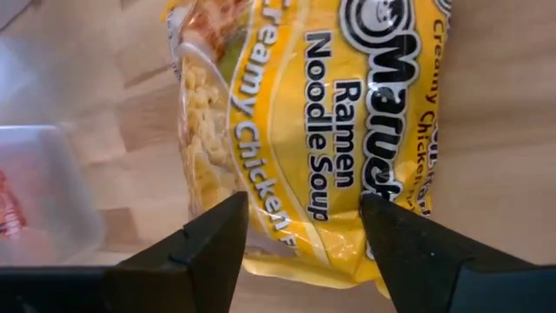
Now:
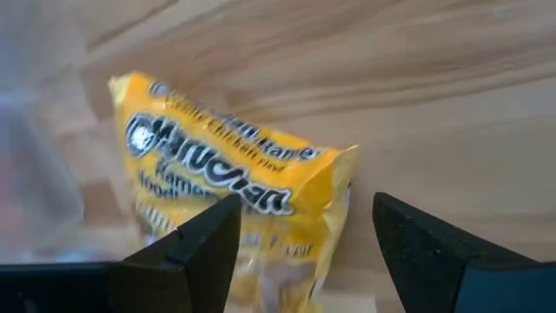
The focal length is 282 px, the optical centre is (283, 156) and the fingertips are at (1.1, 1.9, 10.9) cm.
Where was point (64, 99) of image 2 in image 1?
[93, 130]
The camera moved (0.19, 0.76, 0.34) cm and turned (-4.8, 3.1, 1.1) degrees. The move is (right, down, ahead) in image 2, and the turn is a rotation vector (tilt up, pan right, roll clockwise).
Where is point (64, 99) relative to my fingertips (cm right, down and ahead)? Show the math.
In image 1: (93, 130)
Lens distortion: small
Corrected for the turn = (93, 130) rotated by (4.8, -3.1, -1.1) degrees = (67, 108)
Disparity in y = 108 - 99 = 9 px, too small to triangulate
Depth ~ 22.1 cm
Right of the camera ~ -17.4 cm
Down from the camera ~ -4.5 cm
From the fingertips = (right, down, depth) - fingertips = (-17.4, -4.5, 22.1) - (1.1, 1.9, 10.9) = (-18.5, -6.4, 11.2) cm
Between the fingers? no
